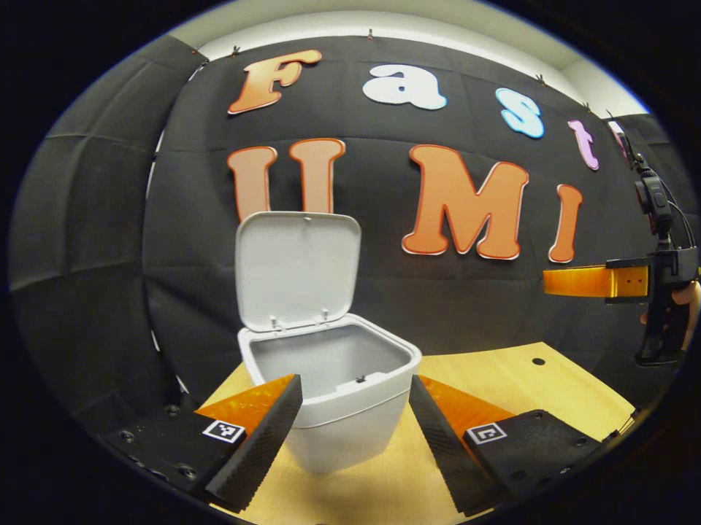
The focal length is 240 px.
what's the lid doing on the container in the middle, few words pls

open, standing upright

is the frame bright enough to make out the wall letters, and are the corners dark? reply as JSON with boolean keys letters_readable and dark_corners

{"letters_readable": true, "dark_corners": true}

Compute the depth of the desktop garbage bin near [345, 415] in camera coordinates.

0.208 m

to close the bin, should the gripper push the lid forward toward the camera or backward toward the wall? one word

forward

